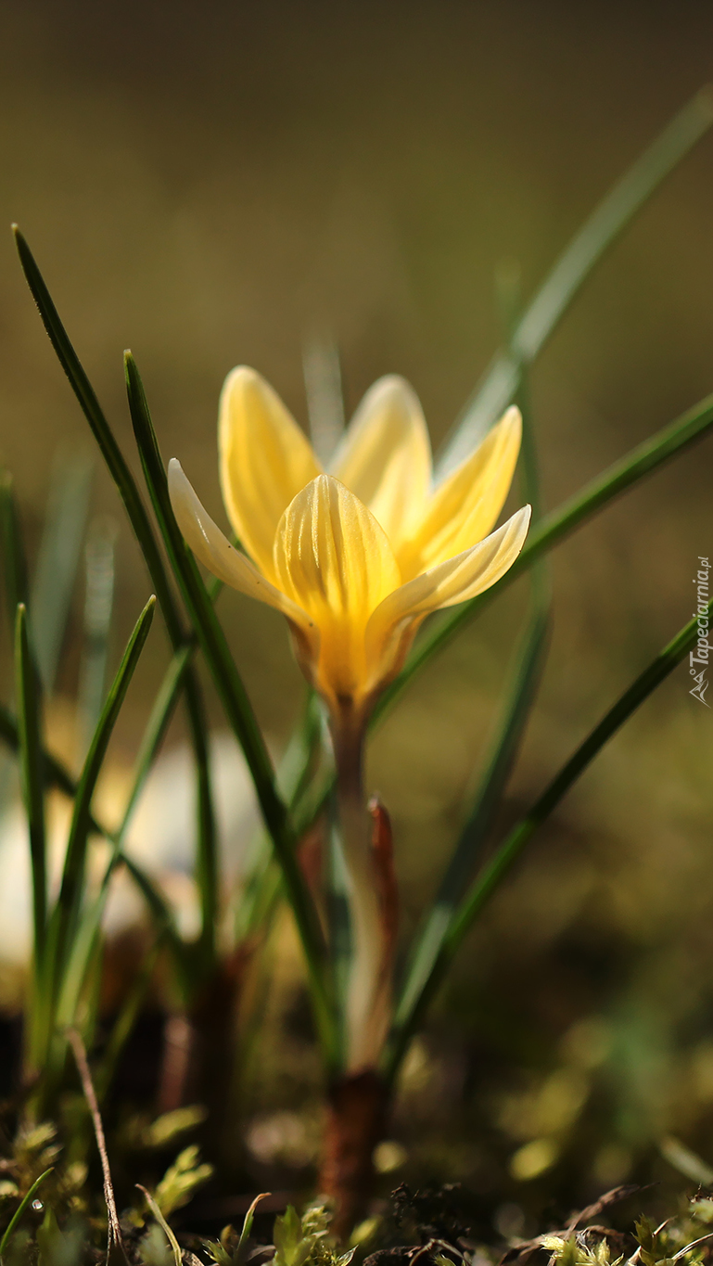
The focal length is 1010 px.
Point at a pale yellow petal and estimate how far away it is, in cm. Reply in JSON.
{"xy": [336, 576], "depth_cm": 12.2}
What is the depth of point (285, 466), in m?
0.14
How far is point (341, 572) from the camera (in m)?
0.12
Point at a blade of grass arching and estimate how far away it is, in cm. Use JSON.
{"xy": [149, 560], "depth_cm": 12.5}
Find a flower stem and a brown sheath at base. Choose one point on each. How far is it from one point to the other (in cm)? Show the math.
Flower stem: pixel (359, 901), depth ~ 13.8 cm
Brown sheath at base: pixel (352, 1146), depth ~ 14.7 cm
Difference in the image plane ~ 3.9 cm
Depth difference = 14.7 - 13.8 = 0.9 cm
Distance = sqrt(difference in the image plane**2 + depth difference**2) = sqrt(3.9**2 + 0.9**2) = 4.0 cm
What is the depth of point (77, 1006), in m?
0.16
